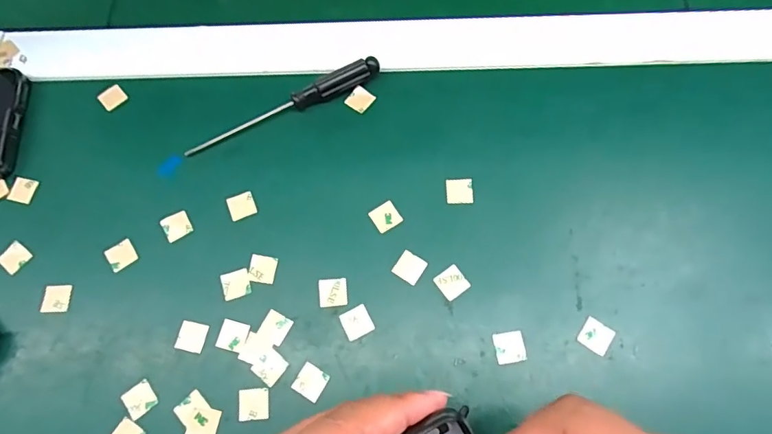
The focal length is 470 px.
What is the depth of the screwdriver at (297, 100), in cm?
30.1
